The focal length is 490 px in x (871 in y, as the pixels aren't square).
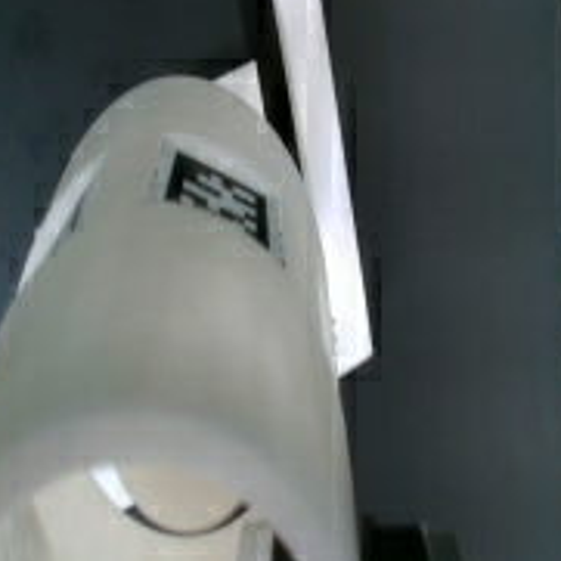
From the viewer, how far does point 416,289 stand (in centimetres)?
31.2

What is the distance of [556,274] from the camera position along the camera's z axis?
323 mm

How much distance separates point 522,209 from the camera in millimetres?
313

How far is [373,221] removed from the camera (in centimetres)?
30.2

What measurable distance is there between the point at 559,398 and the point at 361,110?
7.48 inches

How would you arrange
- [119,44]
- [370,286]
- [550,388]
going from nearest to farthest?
1. [119,44]
2. [370,286]
3. [550,388]

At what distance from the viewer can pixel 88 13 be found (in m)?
0.27

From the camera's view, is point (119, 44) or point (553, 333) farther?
point (553, 333)

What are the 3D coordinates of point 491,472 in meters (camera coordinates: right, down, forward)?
(0.150, 0.077, 0.340)

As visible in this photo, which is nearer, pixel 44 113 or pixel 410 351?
pixel 44 113

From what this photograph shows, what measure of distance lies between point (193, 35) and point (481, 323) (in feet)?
0.69

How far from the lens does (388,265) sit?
0.31m

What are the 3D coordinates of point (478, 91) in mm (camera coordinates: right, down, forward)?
(122, -66, 298)

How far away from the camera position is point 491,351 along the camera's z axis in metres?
0.33

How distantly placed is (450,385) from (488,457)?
0.147 feet

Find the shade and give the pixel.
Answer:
[162,395]

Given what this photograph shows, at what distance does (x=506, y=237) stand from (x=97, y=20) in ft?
0.84

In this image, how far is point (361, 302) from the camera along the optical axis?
27.7cm
